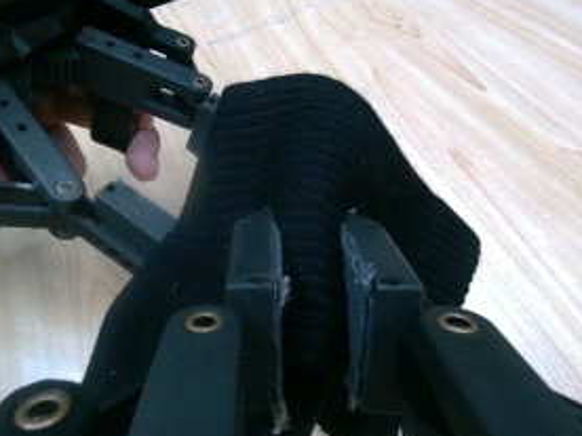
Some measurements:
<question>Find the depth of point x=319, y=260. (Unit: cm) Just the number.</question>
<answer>8.6</answer>
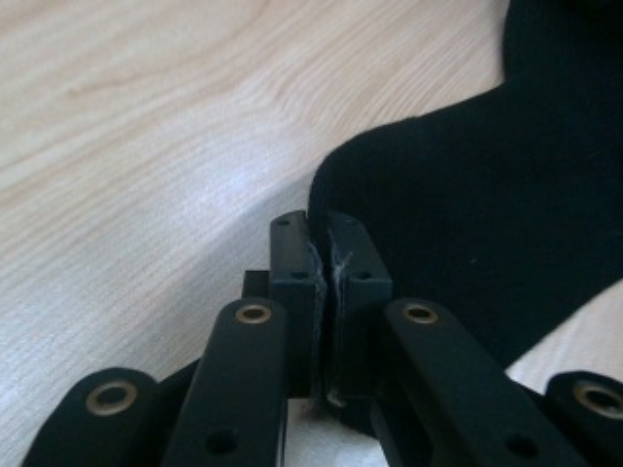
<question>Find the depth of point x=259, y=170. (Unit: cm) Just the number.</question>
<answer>14.2</answer>
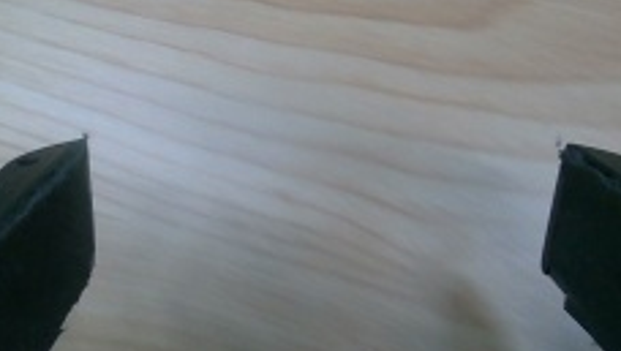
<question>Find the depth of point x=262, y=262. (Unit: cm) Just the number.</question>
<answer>12.4</answer>
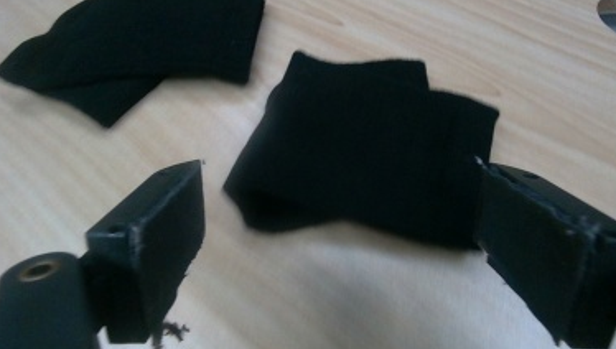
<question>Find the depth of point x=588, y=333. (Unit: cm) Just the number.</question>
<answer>6.7</answer>
